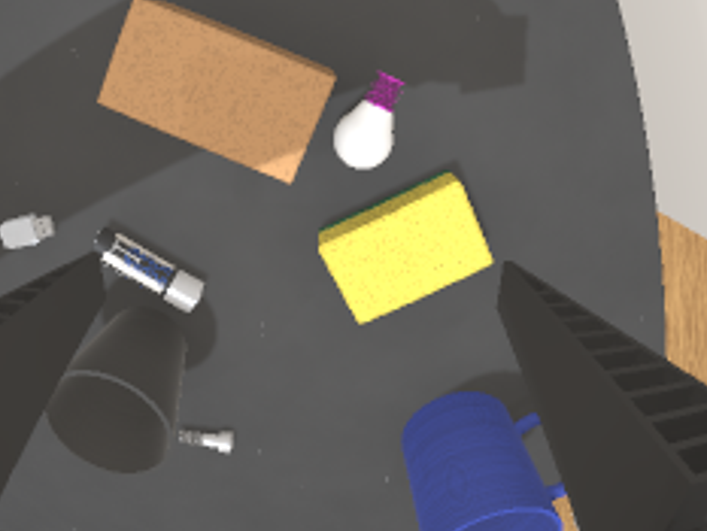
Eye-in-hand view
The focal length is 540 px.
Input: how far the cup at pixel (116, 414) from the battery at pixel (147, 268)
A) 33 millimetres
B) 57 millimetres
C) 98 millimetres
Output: C
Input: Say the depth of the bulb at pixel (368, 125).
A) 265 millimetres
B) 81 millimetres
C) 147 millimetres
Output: A
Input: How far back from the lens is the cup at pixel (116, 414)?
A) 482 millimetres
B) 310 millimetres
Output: B
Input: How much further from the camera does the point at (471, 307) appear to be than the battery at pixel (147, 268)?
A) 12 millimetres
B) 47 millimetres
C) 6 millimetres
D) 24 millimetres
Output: B
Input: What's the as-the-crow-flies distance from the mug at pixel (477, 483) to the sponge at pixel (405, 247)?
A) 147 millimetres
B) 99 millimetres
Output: A
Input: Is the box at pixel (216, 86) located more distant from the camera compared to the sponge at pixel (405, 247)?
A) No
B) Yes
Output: A
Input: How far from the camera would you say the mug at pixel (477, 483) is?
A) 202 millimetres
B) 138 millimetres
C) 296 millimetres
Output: C
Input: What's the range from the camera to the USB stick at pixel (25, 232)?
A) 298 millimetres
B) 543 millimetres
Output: A
